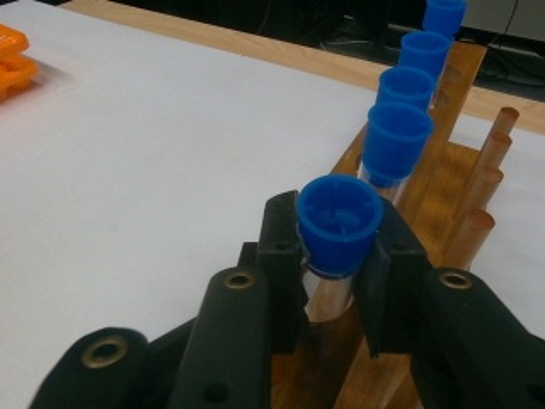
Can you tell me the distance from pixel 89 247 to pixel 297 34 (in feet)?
5.50

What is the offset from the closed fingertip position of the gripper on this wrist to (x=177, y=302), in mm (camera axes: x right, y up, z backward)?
(-64, -46, -88)

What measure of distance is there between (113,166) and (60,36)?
0.946 ft

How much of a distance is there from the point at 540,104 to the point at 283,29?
1.37 metres

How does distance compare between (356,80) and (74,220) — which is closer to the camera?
(74,220)

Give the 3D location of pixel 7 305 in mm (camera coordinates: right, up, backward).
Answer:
(-141, -54, -203)

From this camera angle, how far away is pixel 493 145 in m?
0.17

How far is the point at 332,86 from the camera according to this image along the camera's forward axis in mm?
356

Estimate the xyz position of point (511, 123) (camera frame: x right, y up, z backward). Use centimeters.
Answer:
(12.5, 4.2, -18.7)

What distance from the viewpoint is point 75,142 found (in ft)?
1.00

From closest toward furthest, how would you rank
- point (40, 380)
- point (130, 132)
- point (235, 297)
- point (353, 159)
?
point (235, 297), point (353, 159), point (40, 380), point (130, 132)

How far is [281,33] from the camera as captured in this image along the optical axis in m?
1.57

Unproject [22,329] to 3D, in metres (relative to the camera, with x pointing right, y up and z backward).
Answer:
(-0.127, -0.064, -0.193)

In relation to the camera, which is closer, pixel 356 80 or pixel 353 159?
pixel 353 159

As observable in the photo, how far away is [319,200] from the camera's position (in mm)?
86

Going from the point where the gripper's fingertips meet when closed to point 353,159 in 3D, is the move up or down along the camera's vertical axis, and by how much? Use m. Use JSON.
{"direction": "up", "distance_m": 0.023}

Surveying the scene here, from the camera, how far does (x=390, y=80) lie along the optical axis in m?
0.10

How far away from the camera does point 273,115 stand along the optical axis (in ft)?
1.06

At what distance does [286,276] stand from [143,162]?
23.4cm

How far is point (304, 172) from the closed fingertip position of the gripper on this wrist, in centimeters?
15.9

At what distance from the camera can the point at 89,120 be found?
12.94 inches

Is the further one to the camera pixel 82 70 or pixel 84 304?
pixel 82 70

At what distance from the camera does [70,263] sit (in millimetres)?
221

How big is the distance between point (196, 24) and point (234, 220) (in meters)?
0.40

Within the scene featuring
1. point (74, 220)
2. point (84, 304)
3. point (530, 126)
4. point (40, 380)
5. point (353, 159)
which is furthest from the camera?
point (530, 126)

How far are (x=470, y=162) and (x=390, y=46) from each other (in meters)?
1.86

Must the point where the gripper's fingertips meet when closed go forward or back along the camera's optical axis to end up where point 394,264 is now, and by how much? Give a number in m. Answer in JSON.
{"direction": "back", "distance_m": 0.039}
